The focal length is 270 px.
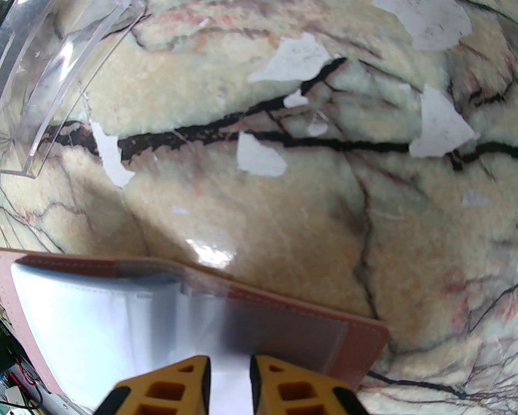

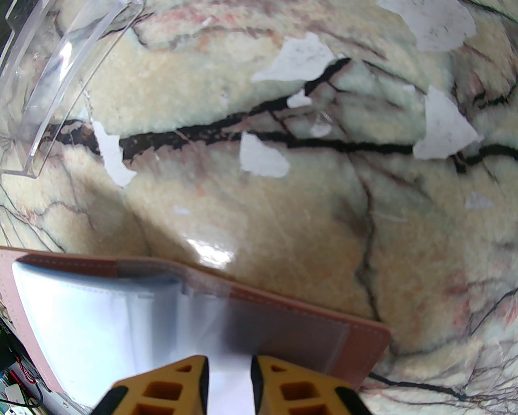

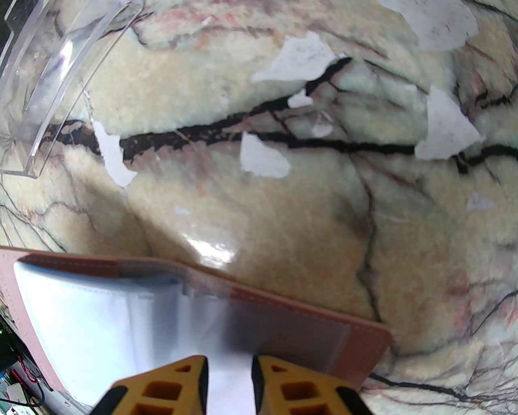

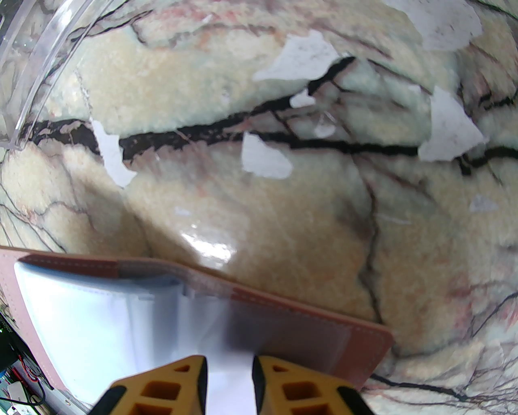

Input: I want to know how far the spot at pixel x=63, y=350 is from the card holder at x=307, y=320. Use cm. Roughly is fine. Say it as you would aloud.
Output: Ten centimetres.
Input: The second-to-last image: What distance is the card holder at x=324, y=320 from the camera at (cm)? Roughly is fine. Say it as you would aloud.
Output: Eight centimetres.
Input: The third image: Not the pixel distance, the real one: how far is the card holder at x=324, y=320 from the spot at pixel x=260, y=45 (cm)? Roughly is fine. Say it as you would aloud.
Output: Eight centimetres.
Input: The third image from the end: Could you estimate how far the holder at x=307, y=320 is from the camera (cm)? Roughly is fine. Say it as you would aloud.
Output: Eight centimetres.
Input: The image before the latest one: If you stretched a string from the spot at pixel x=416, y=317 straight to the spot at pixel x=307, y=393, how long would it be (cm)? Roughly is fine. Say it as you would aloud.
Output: Four centimetres.
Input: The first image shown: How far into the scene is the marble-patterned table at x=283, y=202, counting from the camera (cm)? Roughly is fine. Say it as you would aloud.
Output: Eight centimetres.
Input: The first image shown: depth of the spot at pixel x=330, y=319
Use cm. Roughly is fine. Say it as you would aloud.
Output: Eight centimetres.
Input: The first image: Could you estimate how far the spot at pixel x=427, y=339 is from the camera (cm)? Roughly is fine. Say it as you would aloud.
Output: Seven centimetres.
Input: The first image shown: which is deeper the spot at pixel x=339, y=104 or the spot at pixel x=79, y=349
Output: The spot at pixel x=79, y=349.
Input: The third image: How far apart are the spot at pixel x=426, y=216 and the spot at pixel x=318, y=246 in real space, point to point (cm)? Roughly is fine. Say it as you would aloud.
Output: Three centimetres.
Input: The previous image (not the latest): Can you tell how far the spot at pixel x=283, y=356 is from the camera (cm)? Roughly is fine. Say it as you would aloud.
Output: Nine centimetres.
